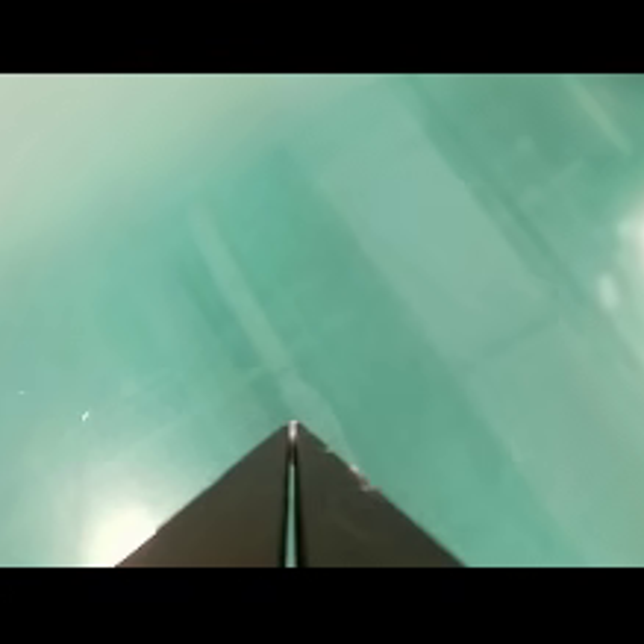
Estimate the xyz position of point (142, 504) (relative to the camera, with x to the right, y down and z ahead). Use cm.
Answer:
(-11.1, 11.3, 43.2)

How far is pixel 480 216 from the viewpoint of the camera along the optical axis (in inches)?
18.06

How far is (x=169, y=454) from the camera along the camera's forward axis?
44.0 centimetres

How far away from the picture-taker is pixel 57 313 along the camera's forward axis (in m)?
0.47

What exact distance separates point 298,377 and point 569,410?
0.16m

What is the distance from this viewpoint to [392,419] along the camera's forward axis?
42.6 centimetres

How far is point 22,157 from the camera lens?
0.51 metres

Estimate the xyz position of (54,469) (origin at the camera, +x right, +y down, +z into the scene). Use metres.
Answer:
(-0.170, 0.094, 0.443)

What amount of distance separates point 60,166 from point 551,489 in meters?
0.39

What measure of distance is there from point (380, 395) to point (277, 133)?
203 millimetres

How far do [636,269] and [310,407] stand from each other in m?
0.22

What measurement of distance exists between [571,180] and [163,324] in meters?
0.28

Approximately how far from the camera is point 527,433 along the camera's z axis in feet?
1.37

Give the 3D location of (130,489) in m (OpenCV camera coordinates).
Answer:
(-0.119, 0.105, 0.435)

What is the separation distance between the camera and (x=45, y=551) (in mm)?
427

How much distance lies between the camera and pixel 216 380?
1.482 feet

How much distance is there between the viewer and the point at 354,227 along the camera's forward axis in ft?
1.53

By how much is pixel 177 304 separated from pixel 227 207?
0.251 ft
